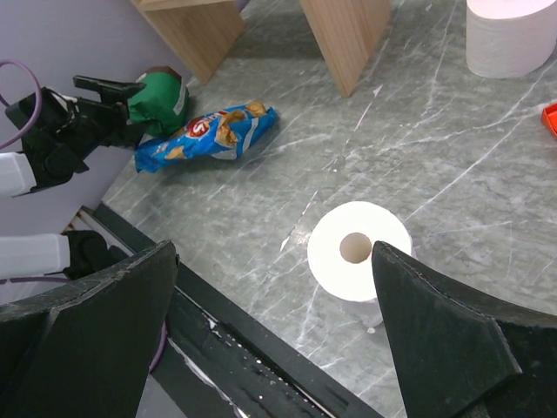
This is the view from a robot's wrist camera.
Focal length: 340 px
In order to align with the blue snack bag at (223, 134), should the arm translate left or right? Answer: left
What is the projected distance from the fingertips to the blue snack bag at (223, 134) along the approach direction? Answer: 35.0 cm
